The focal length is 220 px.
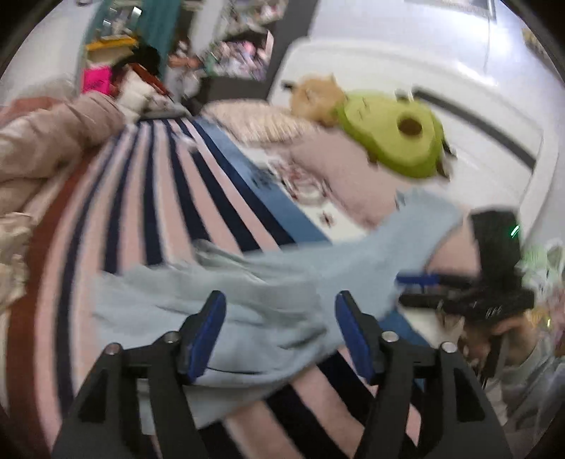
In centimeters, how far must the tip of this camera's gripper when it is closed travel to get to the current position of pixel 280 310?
10.0

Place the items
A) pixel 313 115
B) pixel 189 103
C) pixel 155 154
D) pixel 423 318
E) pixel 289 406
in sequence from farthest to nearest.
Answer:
pixel 189 103, pixel 313 115, pixel 155 154, pixel 423 318, pixel 289 406

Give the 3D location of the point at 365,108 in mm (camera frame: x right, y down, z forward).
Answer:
(265, -404, 555)

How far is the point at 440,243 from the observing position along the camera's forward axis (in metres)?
0.310

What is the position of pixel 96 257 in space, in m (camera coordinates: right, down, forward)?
(-0.259, 0.027, 0.223)

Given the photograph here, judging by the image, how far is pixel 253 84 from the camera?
43.14 inches

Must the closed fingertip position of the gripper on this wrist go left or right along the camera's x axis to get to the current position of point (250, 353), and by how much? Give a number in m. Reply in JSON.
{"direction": "left", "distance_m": 0.027}

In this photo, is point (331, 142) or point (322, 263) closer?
point (322, 263)

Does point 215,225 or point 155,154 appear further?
point 155,154

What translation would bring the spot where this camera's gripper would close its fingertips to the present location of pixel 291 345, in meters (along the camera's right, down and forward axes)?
(0.011, 0.073, 0.068)

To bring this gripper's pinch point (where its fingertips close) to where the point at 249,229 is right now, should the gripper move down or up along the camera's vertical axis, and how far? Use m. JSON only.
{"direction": "up", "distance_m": 0.048}

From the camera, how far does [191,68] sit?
67.81 inches

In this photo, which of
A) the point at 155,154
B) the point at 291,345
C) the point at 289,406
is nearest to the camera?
the point at 289,406

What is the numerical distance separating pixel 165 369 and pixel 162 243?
265 millimetres

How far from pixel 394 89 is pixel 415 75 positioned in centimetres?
11.8

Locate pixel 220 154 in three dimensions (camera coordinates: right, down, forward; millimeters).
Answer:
(-181, -252, 599)

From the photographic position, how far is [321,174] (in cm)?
53.6

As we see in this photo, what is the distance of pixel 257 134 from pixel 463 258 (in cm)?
70.7

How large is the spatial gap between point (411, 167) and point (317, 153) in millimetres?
278

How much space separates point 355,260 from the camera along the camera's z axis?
314 mm

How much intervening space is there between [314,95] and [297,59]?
17.38 inches

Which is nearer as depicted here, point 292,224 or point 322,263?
point 322,263

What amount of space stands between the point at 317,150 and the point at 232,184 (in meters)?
0.273

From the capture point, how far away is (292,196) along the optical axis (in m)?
0.474

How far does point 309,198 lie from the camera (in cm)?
48.0

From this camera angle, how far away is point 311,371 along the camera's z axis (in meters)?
0.188

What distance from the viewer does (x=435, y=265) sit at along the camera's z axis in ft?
1.011
